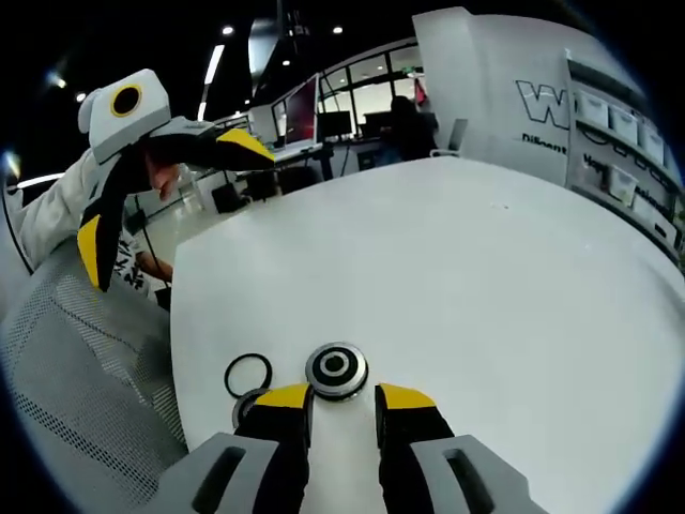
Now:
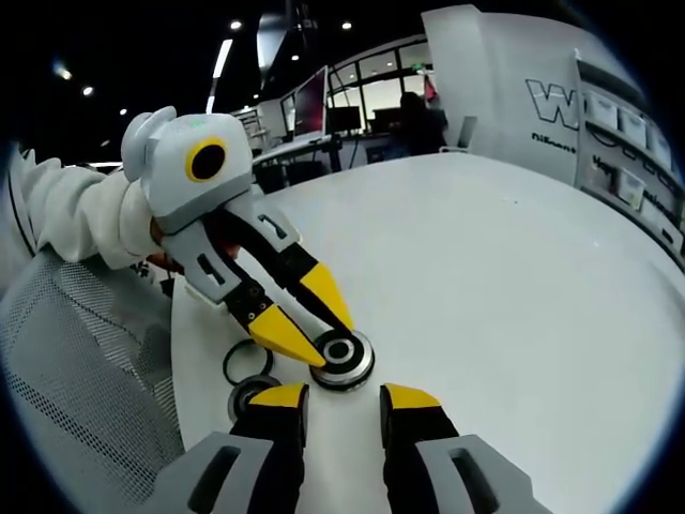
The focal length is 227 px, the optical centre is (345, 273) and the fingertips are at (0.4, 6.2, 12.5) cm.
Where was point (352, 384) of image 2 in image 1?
[348, 394]
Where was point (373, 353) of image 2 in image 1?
[366, 366]
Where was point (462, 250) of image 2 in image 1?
[453, 258]
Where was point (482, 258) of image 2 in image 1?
[472, 266]
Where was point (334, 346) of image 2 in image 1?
[330, 359]
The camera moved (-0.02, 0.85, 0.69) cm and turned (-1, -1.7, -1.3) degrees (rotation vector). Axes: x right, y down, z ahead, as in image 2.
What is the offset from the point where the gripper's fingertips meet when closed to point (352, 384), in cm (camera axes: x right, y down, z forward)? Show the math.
In image 1: (348, 394)
Lens distortion: small
Without the rotation = (348, 394) rotated by (1, 1.7, 1.3) degrees = (352, 389)
Parallax in y = 389 - 384 = 5 px, too small to triangulate
Depth by eye ≈ 12.8 cm
Right of the camera ≈ 0.5 cm
Down from the camera ≈ 6.9 cm
From the fingertips = (right, down, depth) - fingertips = (0.5, 6.9, 12.8) - (0.4, 6.2, 12.5) = (0.1, 0.7, 0.3) cm
Would the fingertips close on that exact spot? yes
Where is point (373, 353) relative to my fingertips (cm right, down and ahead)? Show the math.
In image 1: (366, 366)
Lens distortion: small
Without the rotation = (366, 366) rotated by (1, 1.7, 1.3) degrees = (371, 362)
Parallax in y = 362 - 353 = 9 px, too small to triangulate
Depth by eye ≈ 13.9 cm
Right of the camera ≈ 1.8 cm
Down from the camera ≈ 5.2 cm
From the fingertips = (right, down, depth) - fingertips = (1.8, 5.2, 13.9) - (0.4, 6.2, 12.5) = (1.4, -1.0, 1.4) cm
Would the fingertips close on that exact spot? maybe
